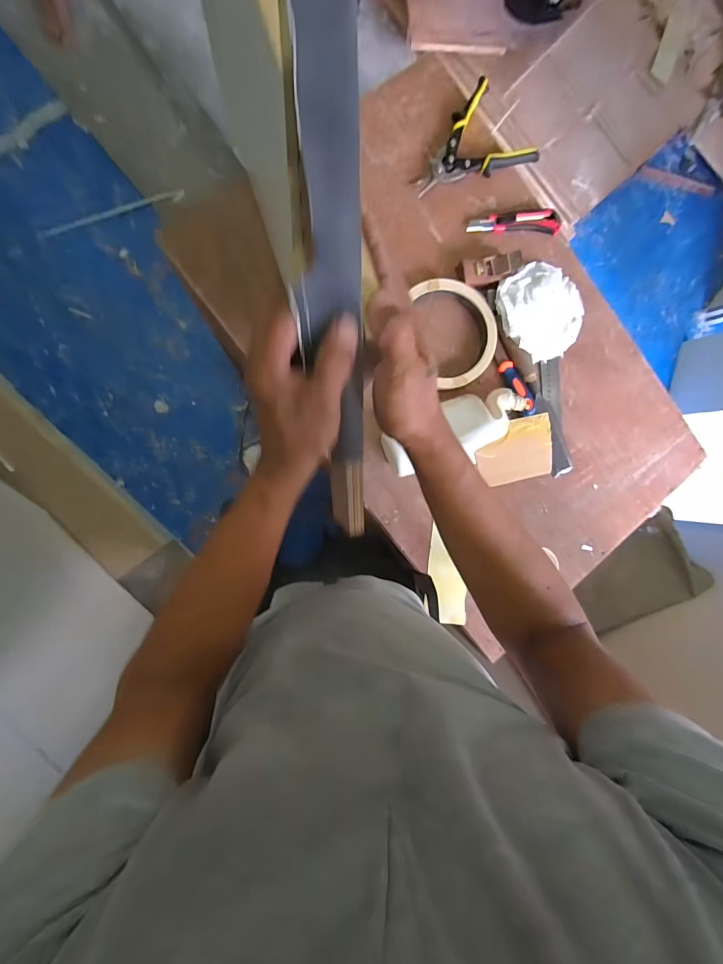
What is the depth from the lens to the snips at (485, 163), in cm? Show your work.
Edges: (418, 193), (539, 155)
Real span across the view ≈ 22.2 cm
Span in the image = √((539 − 418)² + (193 − 155)²) = 127 px
Focal length ≈ 360 px
Distance from the camera = focal length × real span / span in the image = 360 × 22.2 / 127 = 62.9 cm
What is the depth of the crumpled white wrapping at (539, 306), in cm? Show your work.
Edges: (538, 261), (538, 362)
Real span across the view ≈ 18.2 cm
Span in the image = 362 − 261 = 101 px
Distance from the camera = focal length × real span / span in the image = 360 × 18.2 / 101 = 64.9 cm
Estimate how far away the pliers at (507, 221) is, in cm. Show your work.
Edges: (468, 222), (561, 221)
Real span across the view ≈ 16.9 cm
Span in the image = √((561 − 468)² + (222 − 221)²) = 93 px
Distance from the camera = focal length × real span / span in the image = 360 × 16.9 / 93 = 65.4 cm
